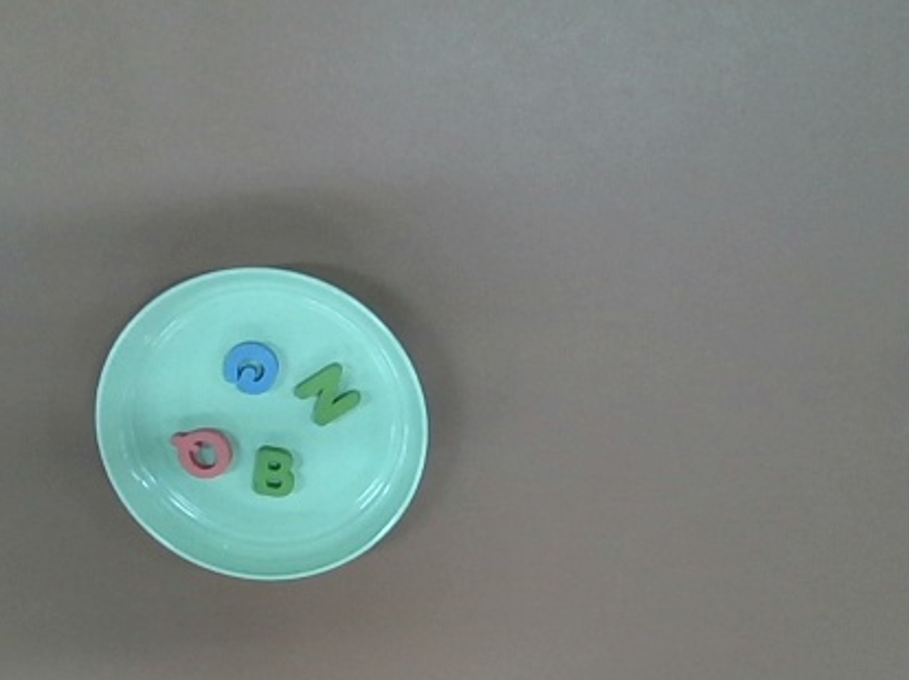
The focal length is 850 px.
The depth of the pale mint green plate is 55 cm.
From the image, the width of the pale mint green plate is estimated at 20 cm.
